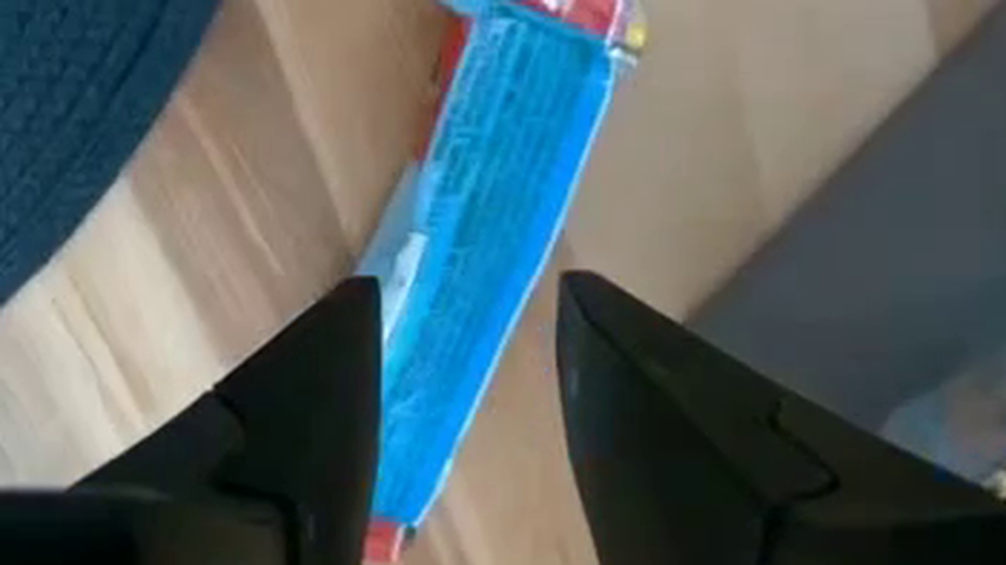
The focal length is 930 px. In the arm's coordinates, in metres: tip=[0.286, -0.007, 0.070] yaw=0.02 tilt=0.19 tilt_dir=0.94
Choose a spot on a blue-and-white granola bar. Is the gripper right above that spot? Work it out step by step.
Blue-and-white granola bar: at (497, 210)
Going straight down, the gripper lands at: (406, 195)
Error right in the image: about 0.016 m
Error up in the image: about -0.003 m
Image right, in the arm's axes = (cos(yaw), sin(yaw)) = (cos(0.02), sin(0.02)) = (1.000, 0.020)
Image up, in the arm's axes = (-sin(yaw), cos(yaw)) = (-0.020, 1.000)
Move = error right * image right + error up * image up = 0.016 * (1.000, 0.020) + (-0.003) * (-0.020, 1.000) = (0.016, -0.003) m
Target = tip + move = (0.286, -0.007) + (0.016, -0.003) = (0.302, -0.010) m
Distance to move = sqrt(0.016^2 + (-0.003)^2) = 0.016 m
Lined up (within 0.02 m)? 0.016 < 0.02, so yes
